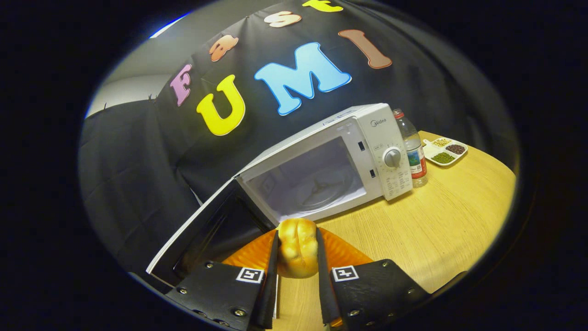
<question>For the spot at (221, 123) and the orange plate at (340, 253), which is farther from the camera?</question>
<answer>The spot at (221, 123)</answer>
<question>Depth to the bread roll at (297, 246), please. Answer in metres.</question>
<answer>About 0.108m</answer>
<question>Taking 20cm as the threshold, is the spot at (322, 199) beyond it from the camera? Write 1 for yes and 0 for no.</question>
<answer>1</answer>
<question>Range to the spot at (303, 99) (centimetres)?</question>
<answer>About 55.4cm</answer>
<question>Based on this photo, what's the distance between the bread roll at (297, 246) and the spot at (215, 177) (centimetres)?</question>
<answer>About 84.8cm</answer>
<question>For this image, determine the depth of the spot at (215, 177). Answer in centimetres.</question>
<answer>About 79.8cm</answer>
